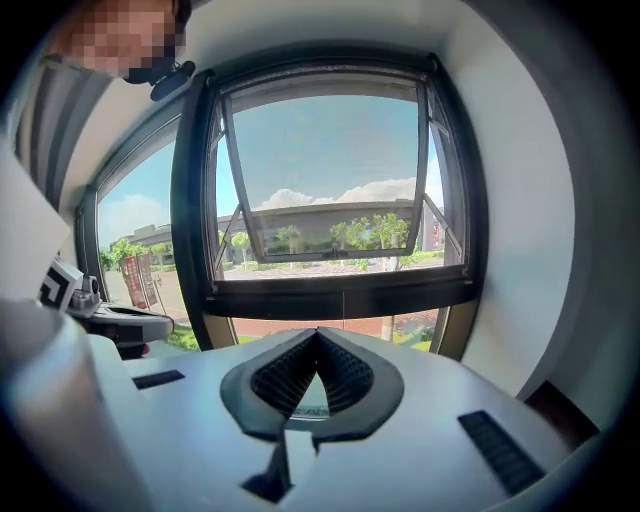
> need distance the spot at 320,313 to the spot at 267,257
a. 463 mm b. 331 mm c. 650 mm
a. 463 mm
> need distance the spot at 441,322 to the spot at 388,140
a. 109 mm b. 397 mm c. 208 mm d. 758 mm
d. 758 mm
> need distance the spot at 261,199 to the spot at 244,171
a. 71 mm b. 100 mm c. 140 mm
c. 140 mm
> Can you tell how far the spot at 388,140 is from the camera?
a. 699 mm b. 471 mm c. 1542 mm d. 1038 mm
b. 471 mm
